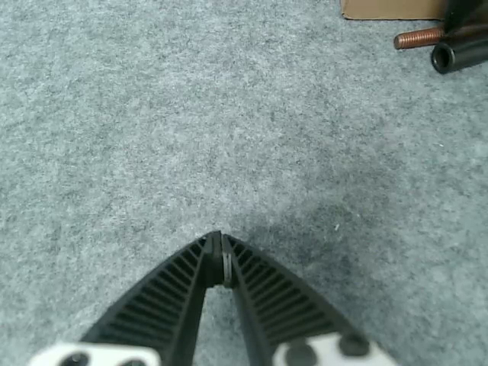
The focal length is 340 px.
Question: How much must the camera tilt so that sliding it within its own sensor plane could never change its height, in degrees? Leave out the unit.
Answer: 25

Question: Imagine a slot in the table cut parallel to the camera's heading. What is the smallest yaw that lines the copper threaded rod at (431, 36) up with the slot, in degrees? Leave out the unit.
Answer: 85

